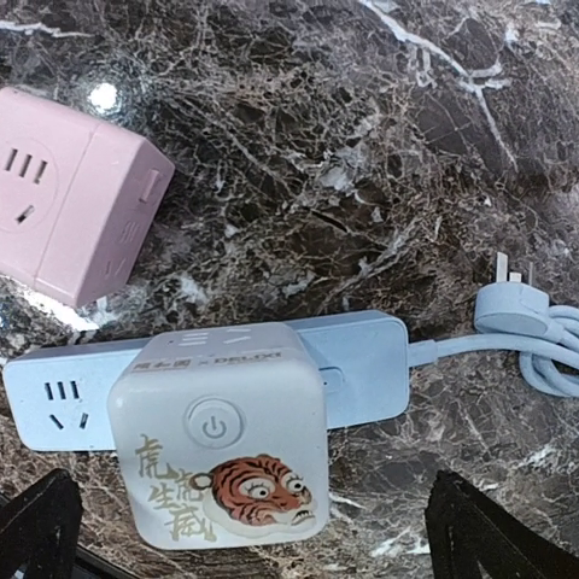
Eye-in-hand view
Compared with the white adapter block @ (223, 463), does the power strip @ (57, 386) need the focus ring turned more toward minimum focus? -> No
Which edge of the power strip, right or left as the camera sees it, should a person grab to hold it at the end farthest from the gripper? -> Left
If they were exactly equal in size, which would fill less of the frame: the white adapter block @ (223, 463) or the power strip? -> The power strip
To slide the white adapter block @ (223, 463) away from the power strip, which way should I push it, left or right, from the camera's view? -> Right
